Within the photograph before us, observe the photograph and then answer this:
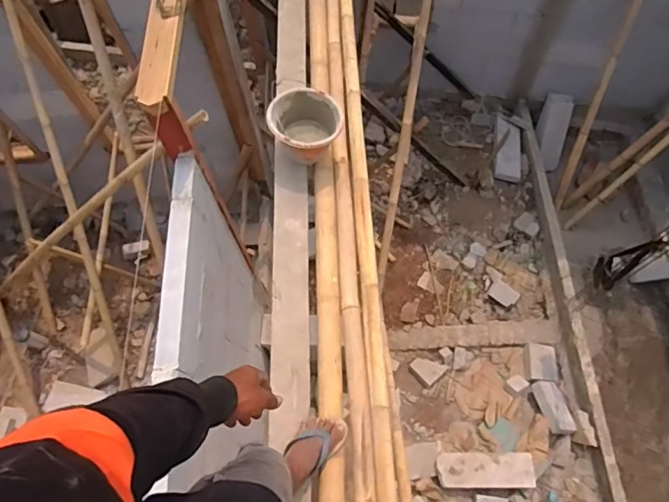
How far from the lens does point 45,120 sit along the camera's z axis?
2.40 meters

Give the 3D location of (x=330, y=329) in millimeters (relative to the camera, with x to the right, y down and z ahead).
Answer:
(-13, 240, 1479)

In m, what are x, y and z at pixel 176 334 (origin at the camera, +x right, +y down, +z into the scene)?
(-0.495, 0.263, 1.525)

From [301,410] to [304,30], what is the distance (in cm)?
143.5

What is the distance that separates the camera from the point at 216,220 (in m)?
2.02

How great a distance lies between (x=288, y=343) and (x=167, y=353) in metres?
0.38

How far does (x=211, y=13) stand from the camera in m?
2.18

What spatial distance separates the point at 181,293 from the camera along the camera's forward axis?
1587 millimetres

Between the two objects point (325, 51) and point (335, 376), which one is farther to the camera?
point (325, 51)

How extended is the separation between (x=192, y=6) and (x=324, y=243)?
129.2 cm

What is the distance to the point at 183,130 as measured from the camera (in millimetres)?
1661

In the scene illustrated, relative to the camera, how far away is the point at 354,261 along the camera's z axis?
159.1 cm

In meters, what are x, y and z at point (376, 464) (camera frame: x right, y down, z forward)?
(0.116, 0.581, 1.323)

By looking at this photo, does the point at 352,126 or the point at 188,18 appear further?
the point at 188,18

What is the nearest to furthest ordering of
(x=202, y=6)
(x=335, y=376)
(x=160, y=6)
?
(x=335, y=376)
(x=160, y=6)
(x=202, y=6)

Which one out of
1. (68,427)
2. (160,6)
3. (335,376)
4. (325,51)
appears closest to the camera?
(68,427)

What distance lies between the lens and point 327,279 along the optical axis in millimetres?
1560

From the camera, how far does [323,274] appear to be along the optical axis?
5.143 ft

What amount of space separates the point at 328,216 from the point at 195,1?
1200mm

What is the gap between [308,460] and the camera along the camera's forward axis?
127.6 centimetres

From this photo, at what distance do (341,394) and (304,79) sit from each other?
3.865 ft

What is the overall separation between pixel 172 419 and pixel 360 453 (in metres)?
0.95
